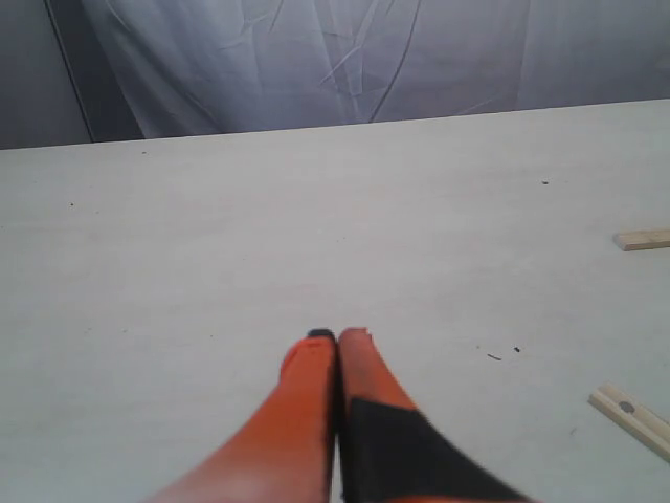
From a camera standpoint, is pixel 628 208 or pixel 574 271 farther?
pixel 628 208

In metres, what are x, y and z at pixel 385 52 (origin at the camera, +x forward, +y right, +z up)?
(0.777, 0.078, 0.264)

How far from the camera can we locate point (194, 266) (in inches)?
17.35

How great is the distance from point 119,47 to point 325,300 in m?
0.676

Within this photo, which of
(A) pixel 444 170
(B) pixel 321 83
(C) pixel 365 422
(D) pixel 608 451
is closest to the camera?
(C) pixel 365 422

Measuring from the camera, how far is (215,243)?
1.534 ft

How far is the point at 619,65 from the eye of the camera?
0.800 metres

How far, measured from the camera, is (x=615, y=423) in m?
0.298

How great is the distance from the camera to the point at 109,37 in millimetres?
847

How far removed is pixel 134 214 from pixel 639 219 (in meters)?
0.476

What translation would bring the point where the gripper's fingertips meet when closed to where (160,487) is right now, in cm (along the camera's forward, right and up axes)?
(15.9, -9.4, -10.7)

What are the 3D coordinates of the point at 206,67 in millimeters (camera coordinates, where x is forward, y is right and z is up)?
(823, -202, 256)

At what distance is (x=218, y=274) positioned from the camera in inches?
16.92

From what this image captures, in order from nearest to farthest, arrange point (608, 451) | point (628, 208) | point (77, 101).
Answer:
point (608, 451) < point (628, 208) < point (77, 101)

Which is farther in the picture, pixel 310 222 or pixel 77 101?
pixel 77 101

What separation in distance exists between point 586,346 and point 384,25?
56.1 centimetres

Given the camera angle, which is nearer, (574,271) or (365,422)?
(365,422)

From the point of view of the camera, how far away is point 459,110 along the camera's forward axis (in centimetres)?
83.4

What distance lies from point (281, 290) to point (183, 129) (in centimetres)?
63.8

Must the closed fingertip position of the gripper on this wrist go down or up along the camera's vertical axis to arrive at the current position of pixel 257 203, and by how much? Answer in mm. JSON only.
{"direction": "up", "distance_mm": 57}

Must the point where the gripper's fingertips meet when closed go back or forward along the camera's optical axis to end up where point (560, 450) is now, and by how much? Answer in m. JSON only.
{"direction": "forward", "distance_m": 0.167}

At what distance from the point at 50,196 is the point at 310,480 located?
1.898 feet

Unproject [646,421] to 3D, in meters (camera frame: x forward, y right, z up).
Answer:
(0.295, 0.177, -0.109)

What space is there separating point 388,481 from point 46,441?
31.3 cm

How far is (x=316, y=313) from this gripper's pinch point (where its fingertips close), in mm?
268

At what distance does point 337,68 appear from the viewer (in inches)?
31.07

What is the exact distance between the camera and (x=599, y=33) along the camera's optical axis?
0.769 metres
